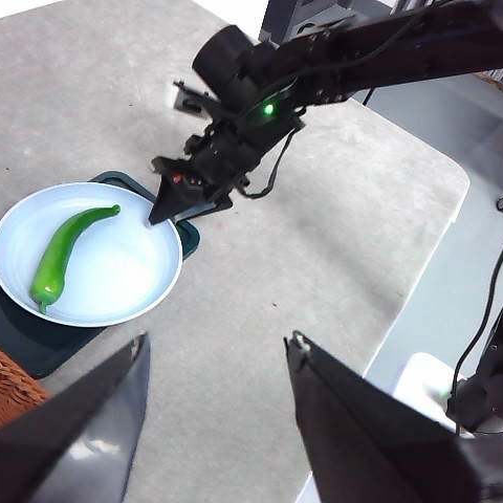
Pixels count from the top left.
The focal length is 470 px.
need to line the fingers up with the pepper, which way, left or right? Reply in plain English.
Horizontally, the pepper is offset from the gripper to the left.
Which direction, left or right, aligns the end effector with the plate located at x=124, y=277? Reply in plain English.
Relative to the end effector, the plate falls on the left.
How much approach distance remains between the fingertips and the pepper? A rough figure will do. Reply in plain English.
In the gripper's forward direction, the gap from the tips to the pepper measures 38 centimetres.
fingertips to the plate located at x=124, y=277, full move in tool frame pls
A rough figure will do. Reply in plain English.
The TCP reaches the plate located at x=124, y=277 after a tool-frame translation of 11 centimetres to the left, 14 centimetres down and 38 centimetres forward.
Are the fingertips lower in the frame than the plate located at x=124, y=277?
Yes.
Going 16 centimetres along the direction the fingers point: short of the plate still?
yes
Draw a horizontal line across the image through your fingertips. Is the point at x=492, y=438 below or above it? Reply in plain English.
The point at x=492, y=438 appears below the fingertips in the image.
